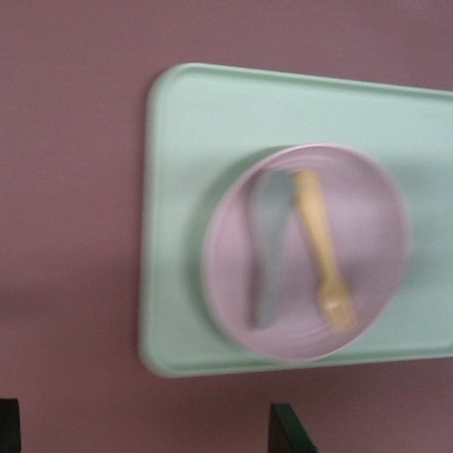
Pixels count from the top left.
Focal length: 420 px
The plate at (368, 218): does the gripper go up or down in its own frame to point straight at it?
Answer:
Up
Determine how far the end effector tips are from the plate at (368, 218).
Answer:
About 0.315 meters
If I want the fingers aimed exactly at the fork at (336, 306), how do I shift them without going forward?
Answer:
Right: 0.164 meters and up: 0.005 meters
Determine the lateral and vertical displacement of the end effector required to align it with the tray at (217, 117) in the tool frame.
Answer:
Right: 0.048 meters and up: 0.168 meters
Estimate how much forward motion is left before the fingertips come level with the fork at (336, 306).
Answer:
About 0.230 meters
